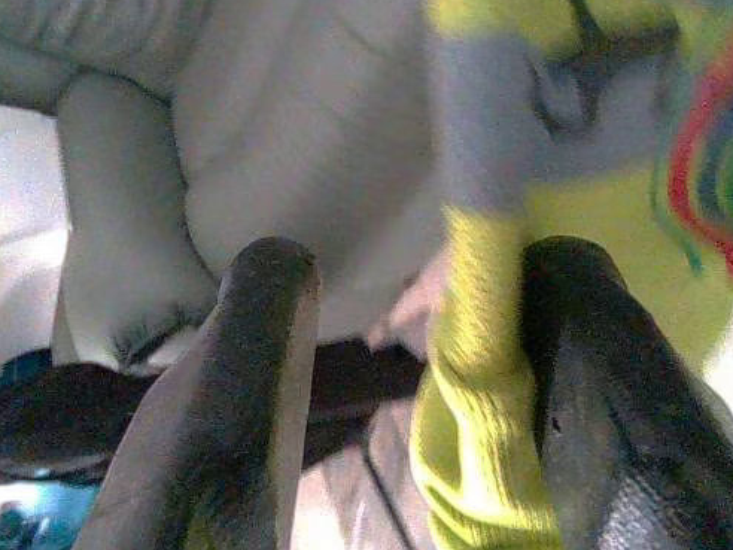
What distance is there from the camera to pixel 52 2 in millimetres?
877

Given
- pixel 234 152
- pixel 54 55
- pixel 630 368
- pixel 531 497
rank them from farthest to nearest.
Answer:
1. pixel 54 55
2. pixel 234 152
3. pixel 531 497
4. pixel 630 368

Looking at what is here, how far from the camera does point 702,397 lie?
0.06 metres

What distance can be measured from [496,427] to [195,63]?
3.101 feet

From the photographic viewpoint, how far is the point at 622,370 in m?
0.07

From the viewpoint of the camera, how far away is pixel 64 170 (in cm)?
93.1

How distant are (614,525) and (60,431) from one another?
1.835 ft

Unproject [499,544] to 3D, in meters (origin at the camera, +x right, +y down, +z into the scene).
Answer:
(0.021, 0.042, 0.096)

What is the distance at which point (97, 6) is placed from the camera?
34.54 inches

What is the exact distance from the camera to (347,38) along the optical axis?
1.994ft

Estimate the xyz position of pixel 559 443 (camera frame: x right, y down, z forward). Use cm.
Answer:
(2.3, 2.0, 7.4)

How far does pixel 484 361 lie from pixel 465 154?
0.03m

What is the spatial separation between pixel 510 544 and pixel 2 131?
1063 millimetres

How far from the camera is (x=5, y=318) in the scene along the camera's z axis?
0.91 m

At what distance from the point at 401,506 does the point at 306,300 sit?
106.9 centimetres

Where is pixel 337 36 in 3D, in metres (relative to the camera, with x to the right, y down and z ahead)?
(-0.030, -0.251, 0.618)

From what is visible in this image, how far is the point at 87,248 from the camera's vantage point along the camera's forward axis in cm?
85.0

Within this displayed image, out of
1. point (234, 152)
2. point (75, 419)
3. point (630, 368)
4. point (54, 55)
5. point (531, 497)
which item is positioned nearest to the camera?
point (630, 368)

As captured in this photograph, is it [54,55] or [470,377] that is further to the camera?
[54,55]

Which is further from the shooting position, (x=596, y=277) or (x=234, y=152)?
(x=234, y=152)

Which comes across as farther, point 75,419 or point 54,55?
point 54,55

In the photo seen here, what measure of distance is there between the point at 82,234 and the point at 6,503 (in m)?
0.49

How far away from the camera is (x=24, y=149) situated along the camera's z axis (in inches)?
36.65
